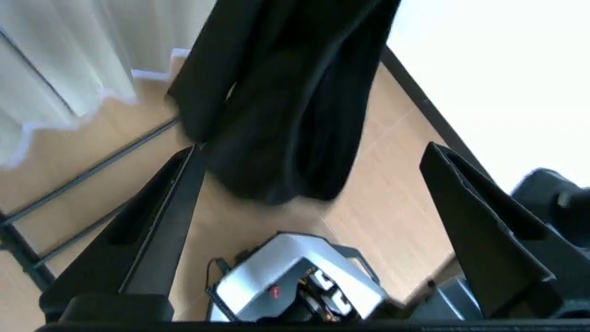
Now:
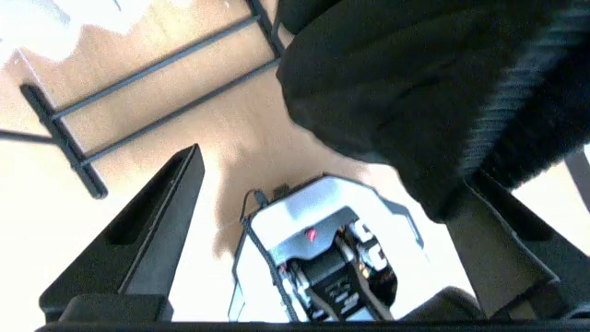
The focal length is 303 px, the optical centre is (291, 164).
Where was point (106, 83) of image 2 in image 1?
[61, 182]
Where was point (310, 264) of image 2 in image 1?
[278, 319]
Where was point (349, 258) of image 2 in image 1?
[315, 308]
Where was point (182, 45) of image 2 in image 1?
[134, 138]
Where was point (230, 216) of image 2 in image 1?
[195, 292]
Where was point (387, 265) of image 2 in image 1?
[352, 308]
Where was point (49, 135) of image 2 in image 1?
[0, 241]
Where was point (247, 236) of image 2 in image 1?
[214, 305]
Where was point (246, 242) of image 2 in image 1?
[214, 311]
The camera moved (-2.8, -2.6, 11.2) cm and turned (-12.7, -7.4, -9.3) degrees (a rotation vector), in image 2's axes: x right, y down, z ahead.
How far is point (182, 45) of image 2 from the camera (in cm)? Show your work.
Match in image 1: (134, 138)
Lens distortion: small
Without the rotation = (134, 138) rotated by (12.7, 7.4, 9.3) degrees = (186, 49)
Shift in x = 186 - 182 = 4 px, too small to triangulate
Estimated depth ≈ 100.8 cm
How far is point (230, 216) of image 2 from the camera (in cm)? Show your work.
Match in image 1: (195, 292)
Lens distortion: small
Without the rotation = (195, 292) rotated by (12.7, 7.4, 9.3) degrees = (229, 204)
Shift in y = 204 - 216 = -12 px
Pixels from centre = 204 - 164 = 40 px
Depth = (focal length × move down - pixels from centre × move ahead) / shift = (303 × (-2.6) - 40 × 11.2) / (-12) = (-787.8 - 448) / (-12) = -1235.8 / (-12) = 103.0 cm
